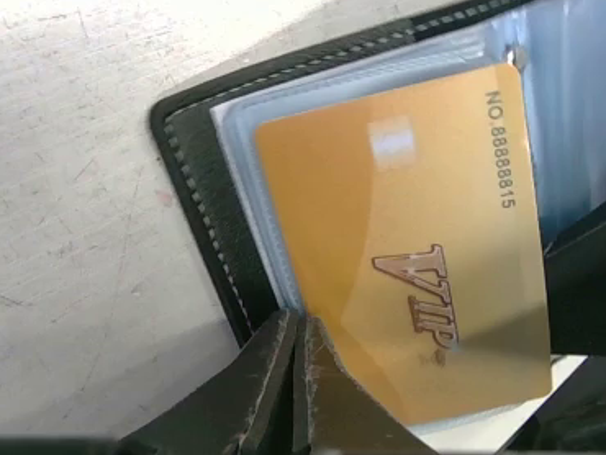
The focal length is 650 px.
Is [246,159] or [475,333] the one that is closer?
[246,159]

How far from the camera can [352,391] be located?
0.095m

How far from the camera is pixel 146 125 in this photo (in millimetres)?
128

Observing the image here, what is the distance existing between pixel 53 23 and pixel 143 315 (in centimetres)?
5.7

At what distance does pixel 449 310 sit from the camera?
0.154 metres

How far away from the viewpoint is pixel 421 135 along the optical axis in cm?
14.2

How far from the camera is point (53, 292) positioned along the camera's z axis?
120 millimetres

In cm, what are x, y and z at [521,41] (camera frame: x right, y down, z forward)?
(4.8, -4.1, 14.1)

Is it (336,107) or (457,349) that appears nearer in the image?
(336,107)

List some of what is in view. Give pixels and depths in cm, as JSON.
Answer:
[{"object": "black card holder", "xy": [195, 175], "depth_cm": 13.4}, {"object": "gold credit card", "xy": [403, 239], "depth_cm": 14.7}]

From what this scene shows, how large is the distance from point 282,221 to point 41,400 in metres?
0.060

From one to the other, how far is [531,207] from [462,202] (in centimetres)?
1.7

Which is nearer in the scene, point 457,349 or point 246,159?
point 246,159

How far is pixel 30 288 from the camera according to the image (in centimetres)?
11.8

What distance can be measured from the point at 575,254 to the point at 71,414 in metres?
0.114

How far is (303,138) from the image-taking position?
5.42 inches

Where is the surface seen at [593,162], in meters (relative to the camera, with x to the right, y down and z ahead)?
(0.071, -0.016, 0.155)

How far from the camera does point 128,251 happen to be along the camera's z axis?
128mm
